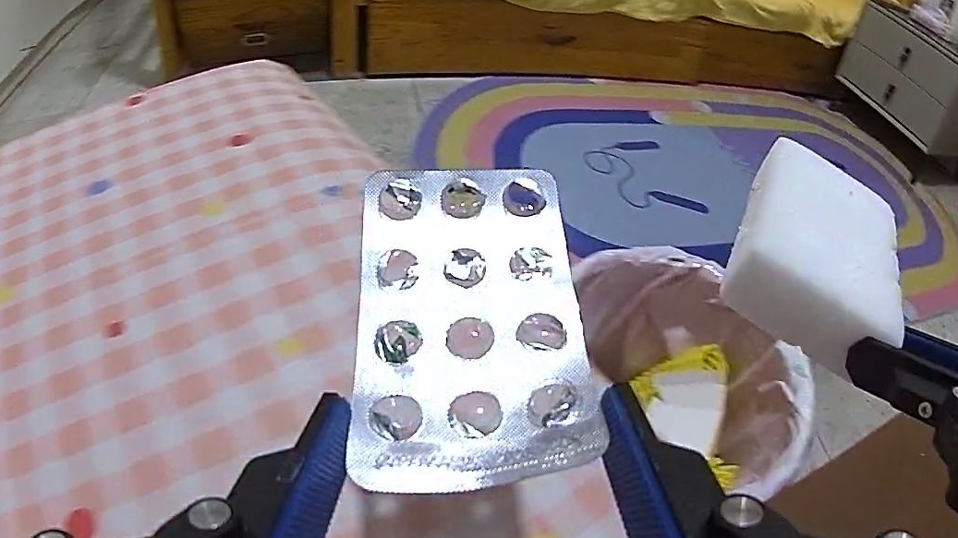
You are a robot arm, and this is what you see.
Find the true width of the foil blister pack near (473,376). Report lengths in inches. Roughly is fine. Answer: around 2 inches
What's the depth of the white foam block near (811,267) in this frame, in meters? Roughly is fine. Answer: around 0.16 meters
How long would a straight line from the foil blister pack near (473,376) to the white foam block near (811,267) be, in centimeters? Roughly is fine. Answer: around 12 centimeters
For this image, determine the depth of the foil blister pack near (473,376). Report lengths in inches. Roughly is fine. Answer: around 5 inches
